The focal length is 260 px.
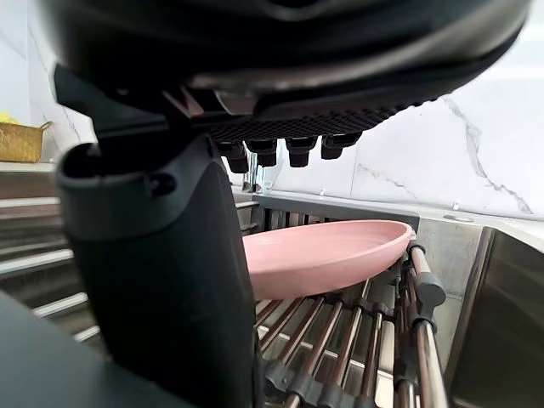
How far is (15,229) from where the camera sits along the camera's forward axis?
19.2 centimetres

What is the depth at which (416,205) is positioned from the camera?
0.44m

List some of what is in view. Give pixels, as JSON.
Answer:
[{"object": "plate", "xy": [322, 255]}]

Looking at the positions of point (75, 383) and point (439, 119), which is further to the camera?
point (439, 119)

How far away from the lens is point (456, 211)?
41.2 centimetres

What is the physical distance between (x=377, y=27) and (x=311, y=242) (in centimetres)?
26.4

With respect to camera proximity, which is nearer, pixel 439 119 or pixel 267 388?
pixel 267 388

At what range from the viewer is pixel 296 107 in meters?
0.06

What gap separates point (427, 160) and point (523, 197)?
14.1cm

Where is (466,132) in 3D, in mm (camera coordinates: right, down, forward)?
(295, -120, 401)

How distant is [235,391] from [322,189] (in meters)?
0.46

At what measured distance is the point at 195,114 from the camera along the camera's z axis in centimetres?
5.9

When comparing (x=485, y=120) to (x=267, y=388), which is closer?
(x=267, y=388)

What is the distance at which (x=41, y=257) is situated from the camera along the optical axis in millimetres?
206

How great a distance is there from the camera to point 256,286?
0.459ft

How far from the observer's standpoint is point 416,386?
0.343 feet

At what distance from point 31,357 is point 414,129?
1.634 feet

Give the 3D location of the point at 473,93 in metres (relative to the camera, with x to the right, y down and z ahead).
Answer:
(0.301, -0.178, 0.393)
